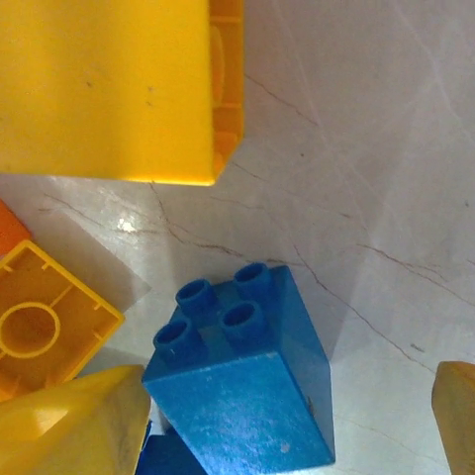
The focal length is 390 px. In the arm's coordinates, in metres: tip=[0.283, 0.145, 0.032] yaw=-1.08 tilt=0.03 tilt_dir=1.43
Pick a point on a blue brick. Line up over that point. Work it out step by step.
Blue brick: at (239, 387)
Going straight down, the gripper lands at: (290, 385)
Offset right in the picture ≈ -0.010 m
Offset up in the picture ≈ 0.010 m
Picture right, in the arm's axes = (cos(yaw), sin(yaw)) = (cos(-1.08), sin(-1.08)) = (0.471, -0.882)
Picture up, in the arm's axes = (-sin(yaw), cos(yaw)) = (0.882, 0.471)
Move = offset right × picture right + offset up × picture up = -0.010 × (0.471, -0.882) + 0.010 × (0.882, 0.471) = (0.004, 0.014) m
New position = tip + move = (0.283, 0.145) + (0.004, 0.014) = (0.287, 0.159) m
Distance to move = √(0.004² + 0.014²) = 0.015 m
Lined up already (within 0.02 m)? 0.015 < 0.02, so yes
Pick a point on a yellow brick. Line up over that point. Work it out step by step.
Yellow brick: at (91, 89)
Going straight down, the gripper lands at: (290, 385)
Offset right in the picture ≈ -0.027 m
Offset up in the picture ≈ 0.068 m
Picture right, in the arm's axes = (cos(yaw), sin(yaw)) = (cos(-1.08), sin(-1.08)) = (0.471, -0.882)
Picture up, in the arm's axes = (-sin(yaw), cos(yaw)) = (0.882, 0.471)
Move = offset right × picture right + offset up × picture up = -0.027 × (0.471, -0.882) + 0.068 × (0.882, 0.471) = (0.047, 0.056) m
New position = tip + move = (0.283, 0.145) + (0.047, 0.056) = (0.330, 0.201) m
Distance to move = √(0.047² + 0.056²) = 0.073 m
Lined up already (within 0.02 m)? 0.073 ≥ 0.02, so no
